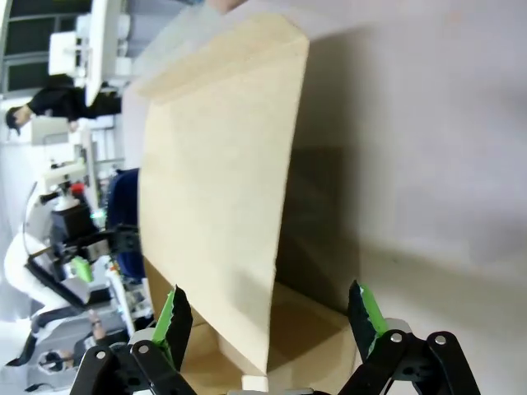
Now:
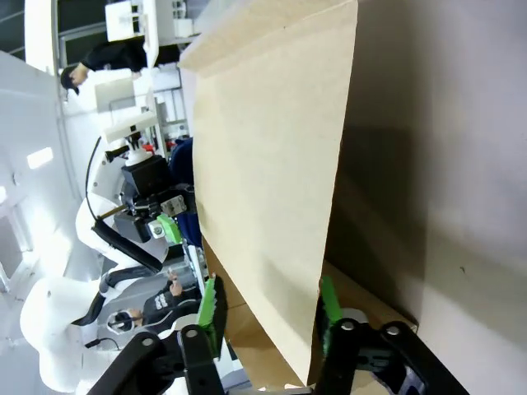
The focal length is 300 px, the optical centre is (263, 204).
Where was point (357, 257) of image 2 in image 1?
[298, 269]
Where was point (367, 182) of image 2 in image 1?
[306, 198]
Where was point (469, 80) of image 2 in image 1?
[395, 104]
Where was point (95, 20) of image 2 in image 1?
[41, 48]
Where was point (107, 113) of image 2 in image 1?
[40, 147]
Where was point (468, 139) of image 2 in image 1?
[394, 151]
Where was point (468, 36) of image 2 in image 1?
[395, 70]
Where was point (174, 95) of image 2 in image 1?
[106, 135]
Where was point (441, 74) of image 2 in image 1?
[372, 101]
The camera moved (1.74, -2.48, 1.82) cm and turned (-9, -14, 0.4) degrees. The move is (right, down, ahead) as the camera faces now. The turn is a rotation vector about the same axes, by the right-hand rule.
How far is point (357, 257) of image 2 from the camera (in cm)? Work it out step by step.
In image 1: (298, 269)
Lens distortion: small
With the camera's turn undone = (298, 269) rotated by (9, 14, -0.4) degrees = (375, 223)
Disparity in y = 223 - 257 = -34 px
Pixels from centre = 223 - 204 = 19 px
Depth = (focal length · move down - pixels from centre · move ahead) / disparity = (300 · (-2.48) - 19 · 1.82) / (-34) = (-744 - 34.58) / (-34) = -778.58 / (-34) = 22.9 cm
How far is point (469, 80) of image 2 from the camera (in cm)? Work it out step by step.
In image 1: (395, 104)
Lens distortion: too large to triangulate
Depth ≈ 10.3 cm
